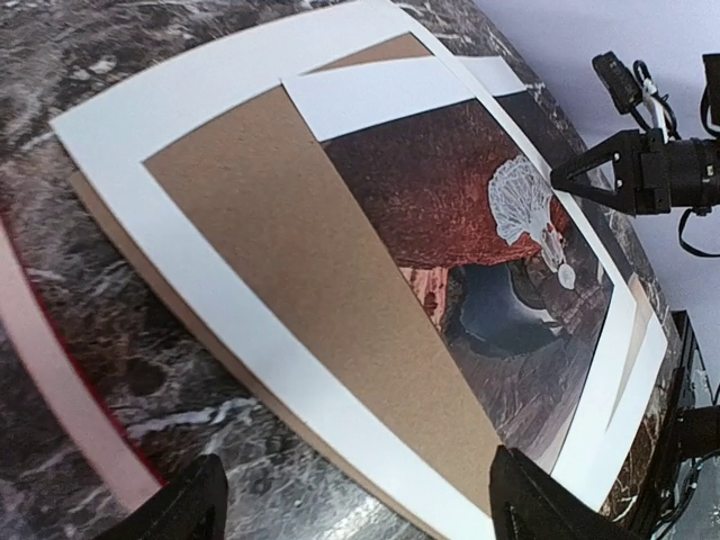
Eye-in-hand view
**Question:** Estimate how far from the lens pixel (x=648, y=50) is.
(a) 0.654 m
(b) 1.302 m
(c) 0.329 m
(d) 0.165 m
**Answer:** (c) 0.329 m

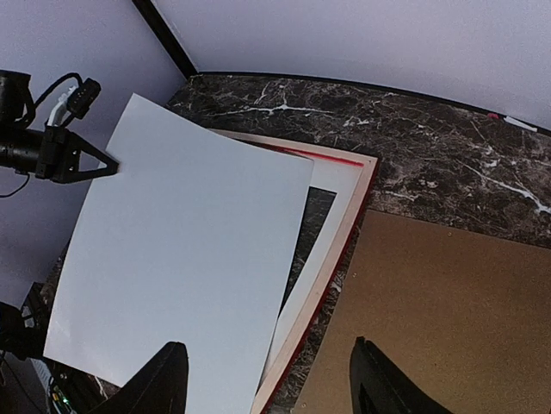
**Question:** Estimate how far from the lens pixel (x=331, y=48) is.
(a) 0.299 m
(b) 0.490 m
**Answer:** (b) 0.490 m

